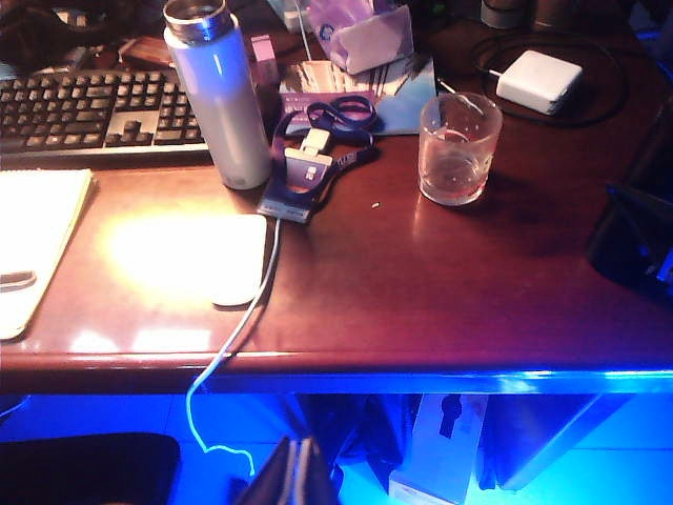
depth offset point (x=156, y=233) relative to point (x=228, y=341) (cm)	8.2
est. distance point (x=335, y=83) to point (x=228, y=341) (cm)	37.5
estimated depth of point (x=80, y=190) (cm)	53.7
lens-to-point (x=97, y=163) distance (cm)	57.2
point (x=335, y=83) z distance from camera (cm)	63.0
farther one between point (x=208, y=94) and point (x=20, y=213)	point (x=20, y=213)
